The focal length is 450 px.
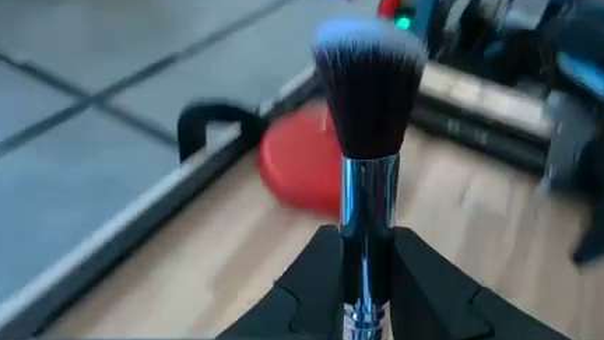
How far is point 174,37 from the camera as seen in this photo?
2642 mm

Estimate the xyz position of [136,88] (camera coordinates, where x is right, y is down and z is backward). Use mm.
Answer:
(-787, -387, -2215)

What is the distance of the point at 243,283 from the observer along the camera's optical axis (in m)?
0.385

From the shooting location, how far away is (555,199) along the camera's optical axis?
495 millimetres

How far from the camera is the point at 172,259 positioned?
0.397 m

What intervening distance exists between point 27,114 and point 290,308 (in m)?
2.263

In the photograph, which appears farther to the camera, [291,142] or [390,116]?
[291,142]

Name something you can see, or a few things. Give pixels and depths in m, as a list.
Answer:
- silver ferrule [362,284]: 0.100 m
- makeup brush [365,170]: 0.095 m

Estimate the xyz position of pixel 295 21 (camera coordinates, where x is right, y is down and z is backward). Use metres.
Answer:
(-0.036, -0.966, -2.967)

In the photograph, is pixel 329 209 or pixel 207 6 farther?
pixel 207 6

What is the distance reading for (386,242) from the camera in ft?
0.325

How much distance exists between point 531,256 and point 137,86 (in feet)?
6.952

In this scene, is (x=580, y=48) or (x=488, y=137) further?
(x=488, y=137)

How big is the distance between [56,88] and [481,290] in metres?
2.419

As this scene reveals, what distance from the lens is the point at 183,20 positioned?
9.276 feet

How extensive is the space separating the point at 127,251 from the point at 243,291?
105 mm

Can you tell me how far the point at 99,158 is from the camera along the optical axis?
1806mm

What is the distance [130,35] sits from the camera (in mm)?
2623
